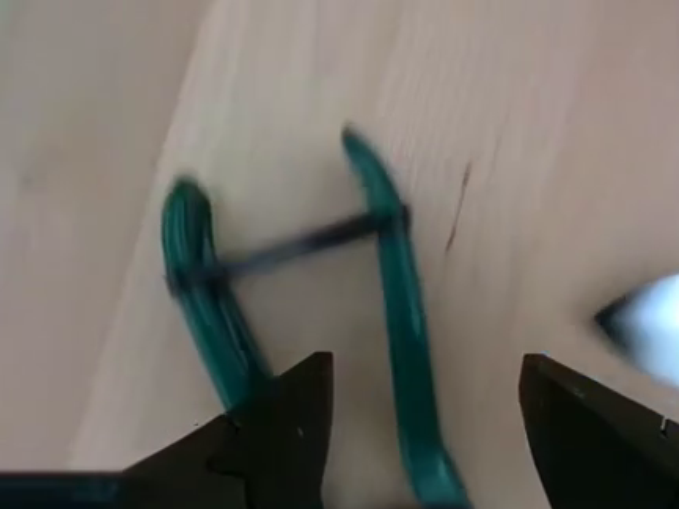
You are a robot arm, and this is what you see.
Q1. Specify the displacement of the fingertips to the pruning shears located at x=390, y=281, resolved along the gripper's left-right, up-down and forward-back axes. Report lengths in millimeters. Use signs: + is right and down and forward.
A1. (-7, -15, +17)

